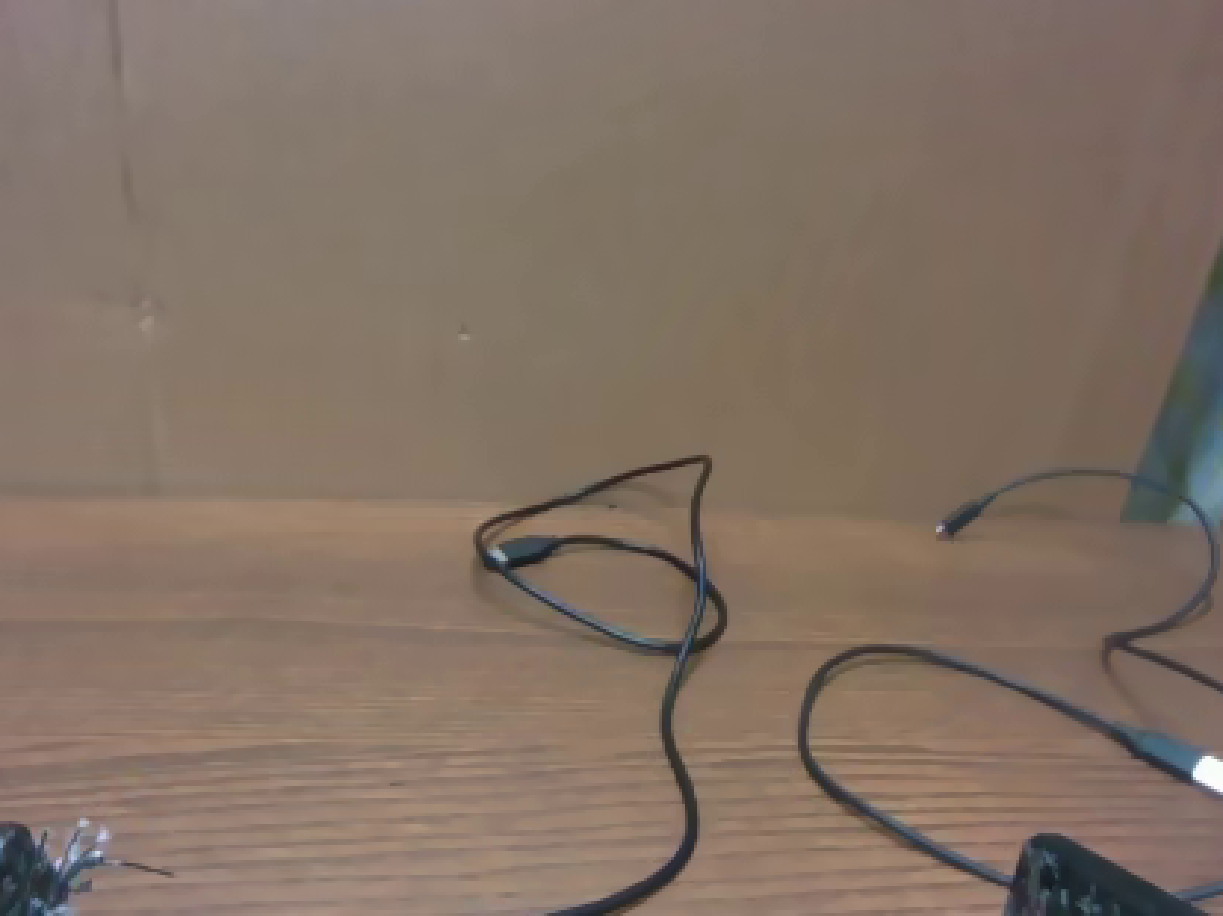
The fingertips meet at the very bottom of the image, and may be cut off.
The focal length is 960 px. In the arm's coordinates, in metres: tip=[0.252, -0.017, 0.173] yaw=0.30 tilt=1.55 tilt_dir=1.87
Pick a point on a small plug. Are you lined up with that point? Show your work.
Small plug: at (1159, 749)
Going straight down, the gripper lands: below the picture
Error right in the picture ≈ 0.284 m
Error up in the picture ≈ 0.272 m
Picture right, in the arm's axes = (cos(yaw), sin(yaw)) = (cos(0.30), sin(0.30)) = (0.955, 0.296)
Picture up, in the arm's axes = (-sin(yaw), cos(yaw)) = (-0.296, 0.955)
Move = error right · picture right + error up · picture up = 0.284 · (0.955, 0.296) + 0.272 · (-0.296, 0.955) = (0.191, 0.344) m
Target = tip + move = (0.252, -0.017) + (0.191, 0.344) = (0.443, 0.327) m
Length of the move = √(0.191² + 0.344²) = 0.393 m
Lined up (within 0.02 m)? 0.393 ≥ 0.02, so no
